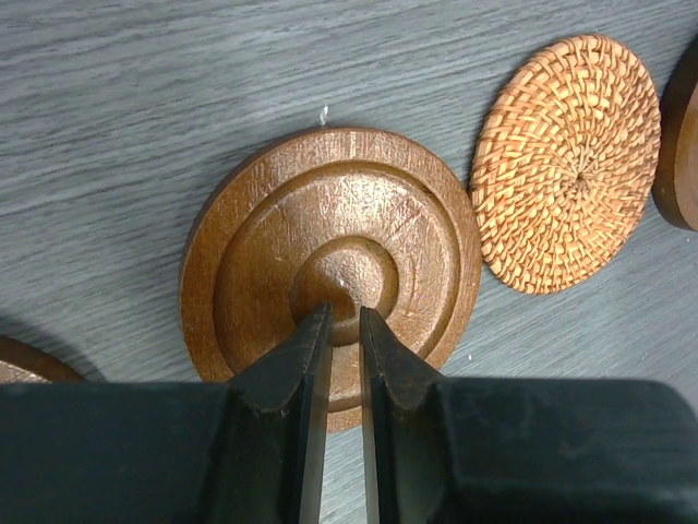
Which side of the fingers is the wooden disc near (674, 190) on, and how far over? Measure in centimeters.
Looks like 15.7 cm right.
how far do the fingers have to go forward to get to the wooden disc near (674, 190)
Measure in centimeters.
7.3 cm.
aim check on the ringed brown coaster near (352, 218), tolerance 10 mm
nope
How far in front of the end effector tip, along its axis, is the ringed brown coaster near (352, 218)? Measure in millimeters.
15 mm ahead.
